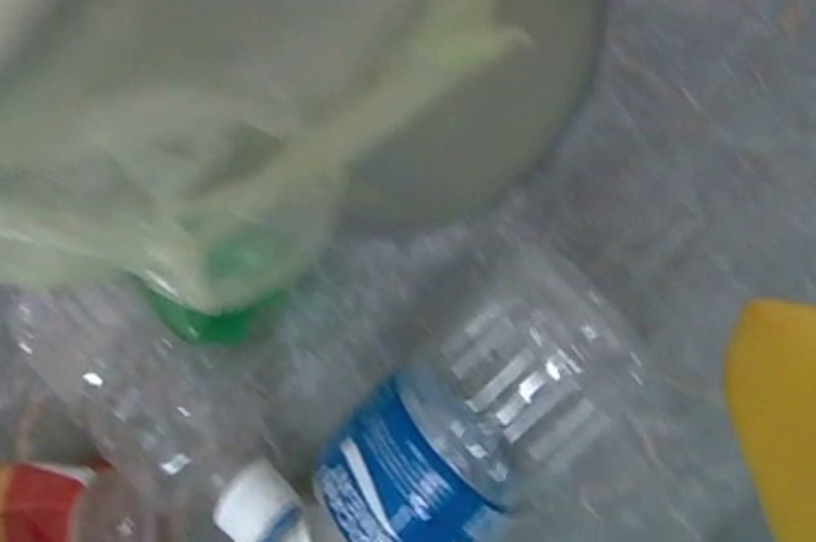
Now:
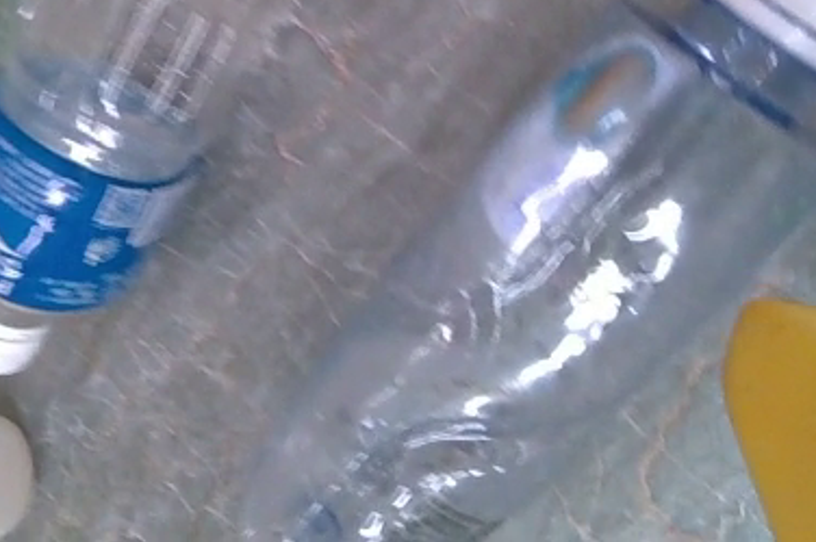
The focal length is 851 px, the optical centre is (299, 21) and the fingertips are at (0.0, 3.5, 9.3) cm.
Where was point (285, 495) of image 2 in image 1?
out of view
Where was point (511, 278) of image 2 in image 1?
out of view
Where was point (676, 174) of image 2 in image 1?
out of view
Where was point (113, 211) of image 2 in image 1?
[479, 526]
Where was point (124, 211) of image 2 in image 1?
[485, 527]
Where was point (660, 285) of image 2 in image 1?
out of view
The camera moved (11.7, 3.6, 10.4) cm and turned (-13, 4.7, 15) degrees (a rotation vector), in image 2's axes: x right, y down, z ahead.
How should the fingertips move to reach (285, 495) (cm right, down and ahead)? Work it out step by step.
Match in image 1: out of view, so can't triangulate
Depth by eye ≈ 19.8 cm
Right of the camera ≈ -0.3 cm
Down from the camera ≈ 11.2 cm
Offset = (right, down, depth) - fingertips = (-0.3, 11.2, 19.8) - (0.0, 3.5, 9.3) = (-0.3, 7.7, 10.5) cm
Is that point where the fingertips would close? no
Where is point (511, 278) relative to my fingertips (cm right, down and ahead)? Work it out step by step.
Match in image 1: out of view, so can't triangulate
Depth by eye ≈ 16.6 cm
Right of the camera = (x - centre x) × depth / focal length = (511 - 299) × 16.6 / 851 = 4.1 cm
Down from the camera = (y - centre y) × depth / focal length = (278 - 21) × 16.6 / 851 = 5.0 cm
Offset = (right, down, depth) - fingertips = (4.1, 5.0, 16.6) - (0.0, 3.5, 9.3) = (4.1, 1.5, 7.3) cm
Is that point where the fingertips would close? no
